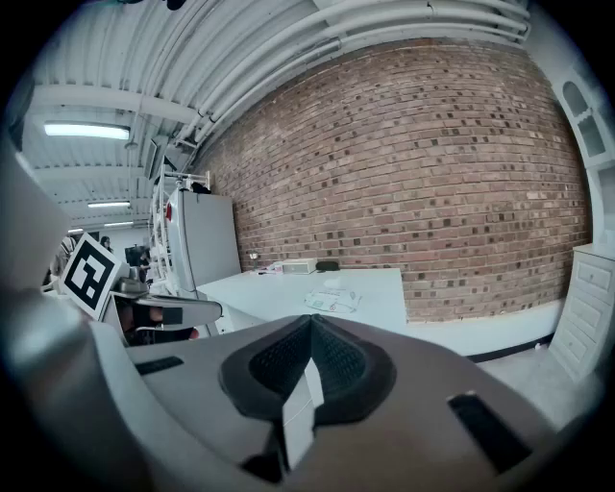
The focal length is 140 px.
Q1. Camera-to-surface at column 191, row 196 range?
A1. 1.002 meters

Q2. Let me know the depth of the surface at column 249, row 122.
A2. 1.248 meters

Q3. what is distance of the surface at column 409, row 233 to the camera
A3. 0.731 meters

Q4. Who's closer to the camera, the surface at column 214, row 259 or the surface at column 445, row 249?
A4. the surface at column 445, row 249

